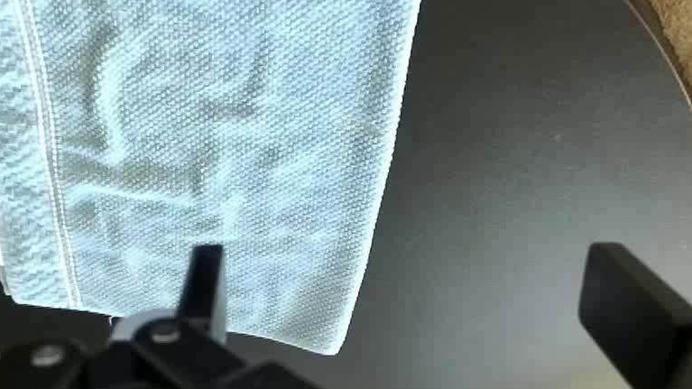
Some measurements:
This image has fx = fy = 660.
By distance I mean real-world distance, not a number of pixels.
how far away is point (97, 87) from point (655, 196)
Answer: 44.8 cm
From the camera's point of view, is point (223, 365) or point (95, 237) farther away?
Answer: point (95, 237)
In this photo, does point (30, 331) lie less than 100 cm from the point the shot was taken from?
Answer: yes
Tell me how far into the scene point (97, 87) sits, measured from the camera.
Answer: 49.0 cm
